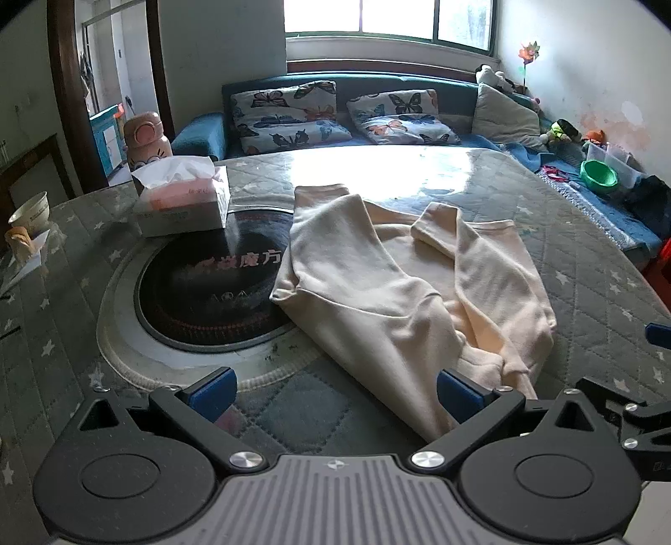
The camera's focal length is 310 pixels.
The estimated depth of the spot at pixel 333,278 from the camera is 0.29 m.
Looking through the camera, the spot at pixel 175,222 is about 0.36 m away.
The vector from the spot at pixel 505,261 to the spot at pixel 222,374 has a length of 0.30 m.
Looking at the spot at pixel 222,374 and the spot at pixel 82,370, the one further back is the spot at pixel 82,370.
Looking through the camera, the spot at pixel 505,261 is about 0.30 m away.
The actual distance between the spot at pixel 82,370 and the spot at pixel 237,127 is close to 1.64 m.
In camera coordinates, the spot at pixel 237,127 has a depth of 1.48 m.
